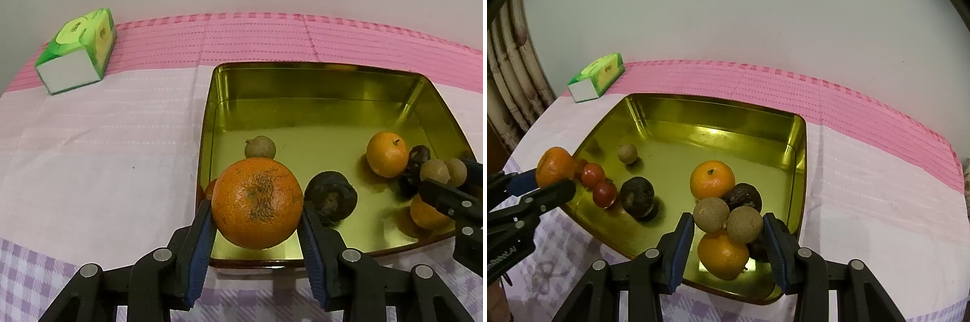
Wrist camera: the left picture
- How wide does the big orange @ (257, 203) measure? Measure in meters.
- 0.04 m
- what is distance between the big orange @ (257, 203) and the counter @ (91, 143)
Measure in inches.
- 9 in
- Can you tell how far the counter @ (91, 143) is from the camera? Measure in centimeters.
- 23 cm
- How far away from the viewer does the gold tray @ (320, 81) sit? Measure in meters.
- 0.25 m
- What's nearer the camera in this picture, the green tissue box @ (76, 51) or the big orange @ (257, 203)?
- The big orange
